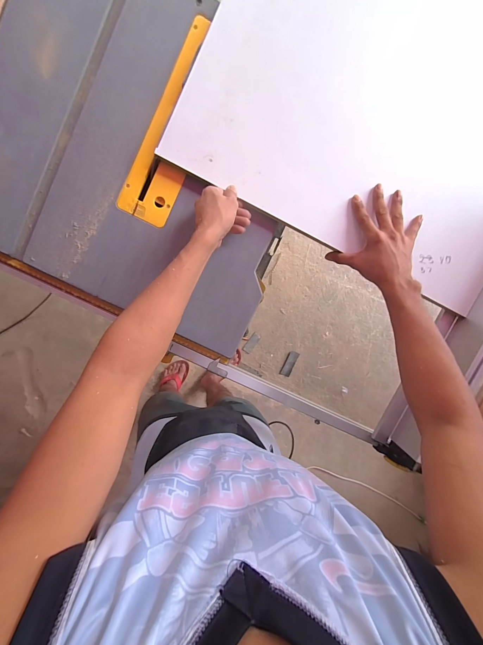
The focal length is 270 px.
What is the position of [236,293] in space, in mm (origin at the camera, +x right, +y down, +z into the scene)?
(-9, -56, 522)

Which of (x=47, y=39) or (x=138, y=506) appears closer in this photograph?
(x=138, y=506)

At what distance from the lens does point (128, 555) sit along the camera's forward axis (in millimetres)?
198

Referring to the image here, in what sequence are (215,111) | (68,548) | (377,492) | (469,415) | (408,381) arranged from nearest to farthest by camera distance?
1. (68,548)
2. (469,415)
3. (408,381)
4. (215,111)
5. (377,492)

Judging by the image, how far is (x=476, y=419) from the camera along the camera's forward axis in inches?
12.84

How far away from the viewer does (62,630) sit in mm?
154

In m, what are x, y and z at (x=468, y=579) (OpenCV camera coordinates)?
(0.161, 0.181, 0.191)

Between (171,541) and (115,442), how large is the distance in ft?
0.327

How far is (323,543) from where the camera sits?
21.2cm

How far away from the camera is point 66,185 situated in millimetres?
491

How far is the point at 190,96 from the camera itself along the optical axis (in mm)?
464

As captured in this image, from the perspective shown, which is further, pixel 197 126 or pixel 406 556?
pixel 197 126

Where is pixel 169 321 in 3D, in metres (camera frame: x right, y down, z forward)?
(-0.098, -0.001, 0.369)

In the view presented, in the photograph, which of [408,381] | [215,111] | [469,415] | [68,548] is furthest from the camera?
[215,111]

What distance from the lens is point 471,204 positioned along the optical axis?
0.492 metres

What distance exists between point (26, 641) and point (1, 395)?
1553mm

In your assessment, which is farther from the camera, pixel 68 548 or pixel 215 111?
pixel 215 111

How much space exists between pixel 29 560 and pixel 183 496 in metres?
0.128

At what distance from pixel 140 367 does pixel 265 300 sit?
1100 mm

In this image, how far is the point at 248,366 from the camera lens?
4.710 feet

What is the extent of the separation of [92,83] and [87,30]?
0.111 meters

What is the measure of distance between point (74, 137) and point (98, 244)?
185mm

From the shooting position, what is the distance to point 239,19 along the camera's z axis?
1.468 ft
